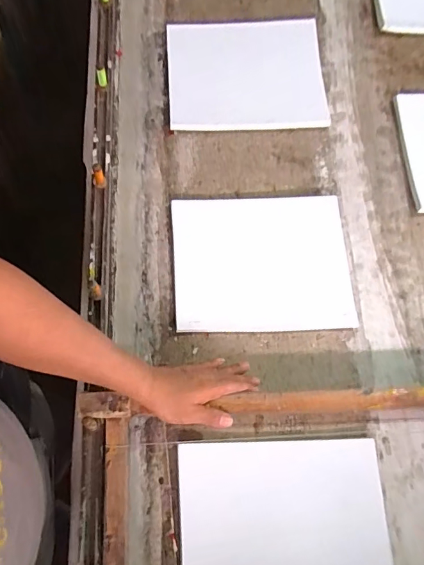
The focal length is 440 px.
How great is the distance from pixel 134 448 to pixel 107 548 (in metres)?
0.128

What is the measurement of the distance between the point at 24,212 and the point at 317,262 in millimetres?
1116

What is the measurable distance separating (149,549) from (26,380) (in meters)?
0.288

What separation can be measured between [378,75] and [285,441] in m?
0.648

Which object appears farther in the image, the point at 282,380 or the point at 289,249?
the point at 289,249

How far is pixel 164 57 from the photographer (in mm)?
812

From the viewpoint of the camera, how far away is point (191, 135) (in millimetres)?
756

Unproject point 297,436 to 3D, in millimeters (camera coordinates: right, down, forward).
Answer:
(117, 221, 597)

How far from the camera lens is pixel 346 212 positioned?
75.8 centimetres

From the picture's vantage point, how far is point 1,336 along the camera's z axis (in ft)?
1.303

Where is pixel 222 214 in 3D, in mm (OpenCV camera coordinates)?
(13, -99, 709)

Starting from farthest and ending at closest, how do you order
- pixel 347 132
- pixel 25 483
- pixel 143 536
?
pixel 347 132 → pixel 143 536 → pixel 25 483

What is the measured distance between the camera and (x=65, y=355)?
0.441 meters

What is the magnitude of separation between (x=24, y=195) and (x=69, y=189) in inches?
5.96

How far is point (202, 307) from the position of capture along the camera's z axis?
0.650 metres

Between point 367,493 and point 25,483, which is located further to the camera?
point 367,493

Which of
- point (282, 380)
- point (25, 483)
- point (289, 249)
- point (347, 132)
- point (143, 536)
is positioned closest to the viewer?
point (25, 483)

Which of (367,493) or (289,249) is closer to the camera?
(367,493)

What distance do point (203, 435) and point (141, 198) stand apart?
0.384 m

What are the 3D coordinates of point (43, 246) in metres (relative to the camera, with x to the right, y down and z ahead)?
(-0.574, -0.107, 1.464)

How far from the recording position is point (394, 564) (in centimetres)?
53.5

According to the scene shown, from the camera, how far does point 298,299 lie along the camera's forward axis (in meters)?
0.674

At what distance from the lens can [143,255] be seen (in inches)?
27.35
